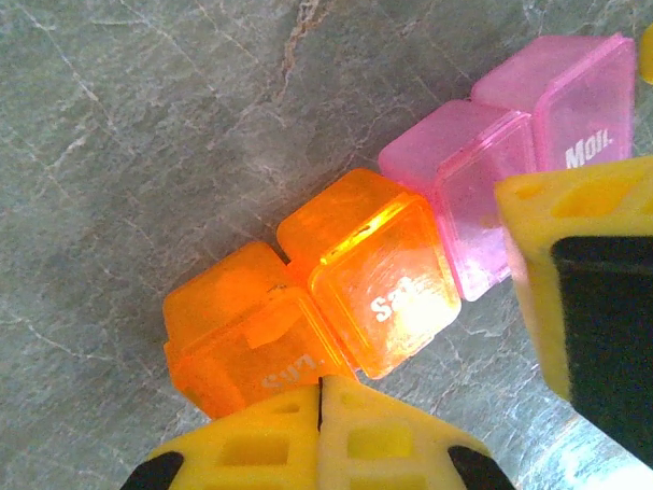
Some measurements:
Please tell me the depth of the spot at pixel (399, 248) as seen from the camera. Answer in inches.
3.4 inches.
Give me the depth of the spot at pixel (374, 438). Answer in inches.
2.7 inches.
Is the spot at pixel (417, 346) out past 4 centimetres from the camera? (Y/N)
Y.
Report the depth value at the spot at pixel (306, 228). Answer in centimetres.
9.2 centimetres.
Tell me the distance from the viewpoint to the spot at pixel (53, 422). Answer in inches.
3.7 inches.
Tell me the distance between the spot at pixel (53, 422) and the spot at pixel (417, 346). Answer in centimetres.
8.5 centimetres.
